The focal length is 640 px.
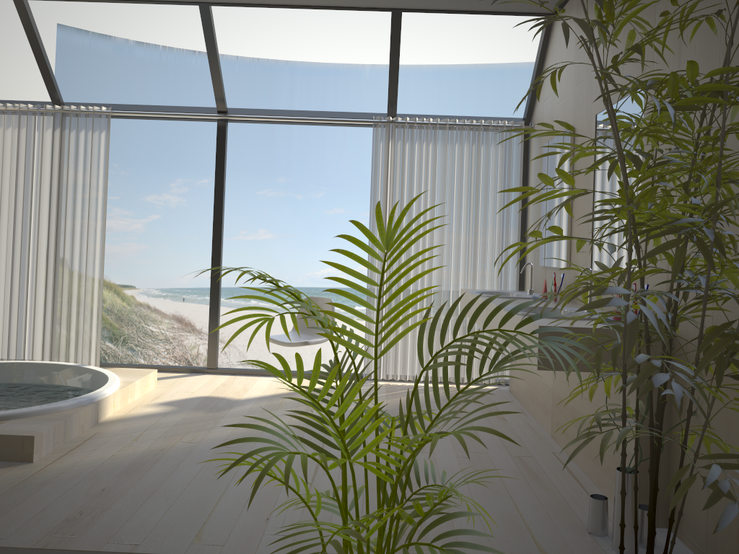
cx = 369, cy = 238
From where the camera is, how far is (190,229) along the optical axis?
14877 mm

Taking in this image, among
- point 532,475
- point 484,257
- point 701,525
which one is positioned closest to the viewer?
point 701,525

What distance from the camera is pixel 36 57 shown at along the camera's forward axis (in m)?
4.89

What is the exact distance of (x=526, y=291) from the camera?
4.92m

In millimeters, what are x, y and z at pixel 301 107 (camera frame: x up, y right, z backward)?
(3185, -1650, -15456)

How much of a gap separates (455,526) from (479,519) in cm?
13

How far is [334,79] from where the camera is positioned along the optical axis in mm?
15504

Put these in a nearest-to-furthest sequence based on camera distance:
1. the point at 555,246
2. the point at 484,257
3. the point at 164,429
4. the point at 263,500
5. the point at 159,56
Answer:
1. the point at 263,500
2. the point at 164,429
3. the point at 555,246
4. the point at 484,257
5. the point at 159,56

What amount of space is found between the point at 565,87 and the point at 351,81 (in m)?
11.8

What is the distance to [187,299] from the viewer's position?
1485cm

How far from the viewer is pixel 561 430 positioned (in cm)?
352

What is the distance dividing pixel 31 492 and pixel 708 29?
3205 mm

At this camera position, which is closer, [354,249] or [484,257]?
[484,257]

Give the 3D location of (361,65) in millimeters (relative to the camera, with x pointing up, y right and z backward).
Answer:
(4209, -201, -15499)

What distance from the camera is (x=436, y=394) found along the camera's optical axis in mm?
1462

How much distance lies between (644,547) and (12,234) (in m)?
4.88

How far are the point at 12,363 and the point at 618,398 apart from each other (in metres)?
4.01

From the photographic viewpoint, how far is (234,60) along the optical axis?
15.2m

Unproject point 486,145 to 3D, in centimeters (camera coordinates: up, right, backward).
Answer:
(74, 93, -504)

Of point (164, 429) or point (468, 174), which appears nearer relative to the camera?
point (164, 429)

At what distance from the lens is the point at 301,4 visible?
14.8 ft

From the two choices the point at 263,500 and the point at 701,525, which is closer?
the point at 701,525

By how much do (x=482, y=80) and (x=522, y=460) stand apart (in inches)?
509
